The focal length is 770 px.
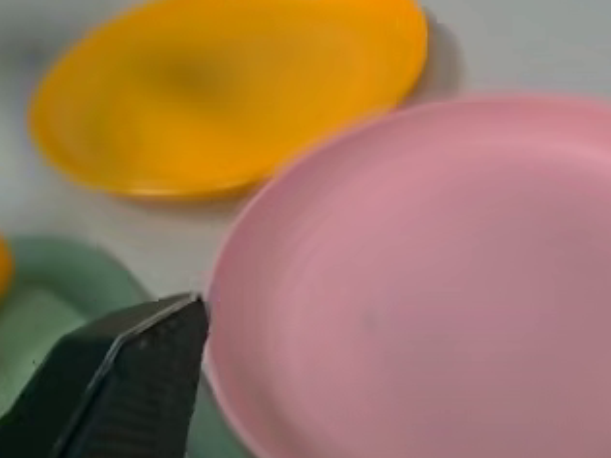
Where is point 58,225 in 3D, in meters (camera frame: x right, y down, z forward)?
(-0.105, -0.001, 0.343)

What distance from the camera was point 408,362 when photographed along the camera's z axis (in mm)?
243

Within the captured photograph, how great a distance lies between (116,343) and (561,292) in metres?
0.200

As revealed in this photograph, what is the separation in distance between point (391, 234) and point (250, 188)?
0.066m

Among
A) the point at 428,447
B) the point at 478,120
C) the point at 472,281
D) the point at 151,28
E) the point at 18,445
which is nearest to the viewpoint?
the point at 18,445

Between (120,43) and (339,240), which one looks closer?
(339,240)

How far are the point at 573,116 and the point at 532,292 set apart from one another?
0.082m

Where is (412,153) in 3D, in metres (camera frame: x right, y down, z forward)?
(0.044, -0.031, 0.310)

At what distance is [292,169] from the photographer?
0.987 feet

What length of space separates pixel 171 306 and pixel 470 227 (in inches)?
7.97

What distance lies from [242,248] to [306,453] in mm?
89

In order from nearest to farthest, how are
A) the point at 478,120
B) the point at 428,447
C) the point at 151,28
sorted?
1. the point at 428,447
2. the point at 478,120
3. the point at 151,28

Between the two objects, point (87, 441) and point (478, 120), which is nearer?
point (87, 441)

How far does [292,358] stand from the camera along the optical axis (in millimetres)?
254

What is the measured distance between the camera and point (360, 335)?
25.6cm

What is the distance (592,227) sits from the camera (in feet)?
0.863

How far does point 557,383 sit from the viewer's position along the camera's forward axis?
22.1 centimetres

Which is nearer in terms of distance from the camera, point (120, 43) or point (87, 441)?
point (87, 441)

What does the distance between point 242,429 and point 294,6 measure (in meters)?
0.288

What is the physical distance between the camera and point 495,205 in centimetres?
28.3

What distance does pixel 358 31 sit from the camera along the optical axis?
15.88 inches

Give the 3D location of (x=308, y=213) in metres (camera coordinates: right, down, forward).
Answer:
(0.002, -0.006, 0.299)

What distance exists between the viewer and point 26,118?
16.64 inches
